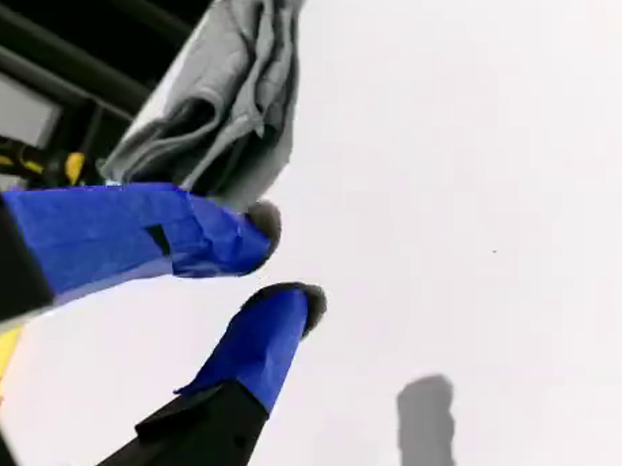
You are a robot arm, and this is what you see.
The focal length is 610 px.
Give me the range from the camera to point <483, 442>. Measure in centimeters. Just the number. 13.5
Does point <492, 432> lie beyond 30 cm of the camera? Nope.
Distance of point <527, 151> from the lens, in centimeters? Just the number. 16.1
